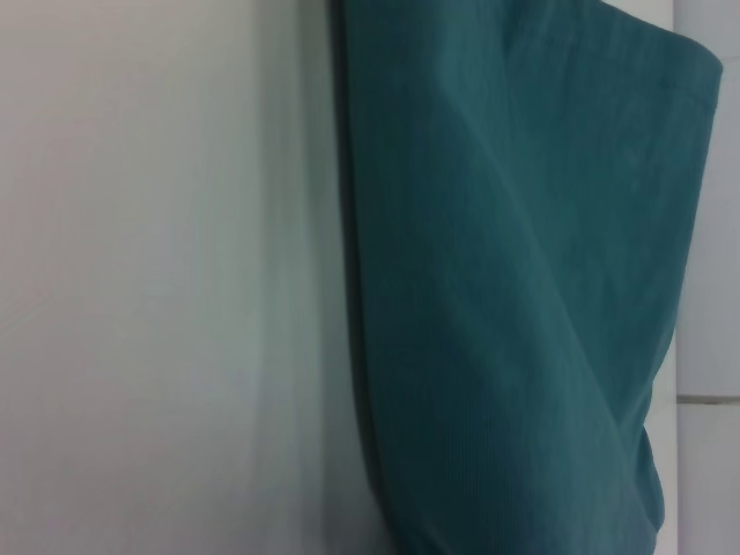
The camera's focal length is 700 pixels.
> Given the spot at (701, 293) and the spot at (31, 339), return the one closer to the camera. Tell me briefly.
The spot at (31, 339) sits closer.
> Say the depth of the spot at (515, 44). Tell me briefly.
I'd estimate 22.2cm.
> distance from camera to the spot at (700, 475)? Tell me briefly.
68.0cm.
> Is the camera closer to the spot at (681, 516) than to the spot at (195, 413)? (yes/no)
no
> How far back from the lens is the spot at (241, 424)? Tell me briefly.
Depth: 15.1cm.
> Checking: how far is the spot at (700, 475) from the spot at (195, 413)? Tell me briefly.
My estimate is 66.6cm.
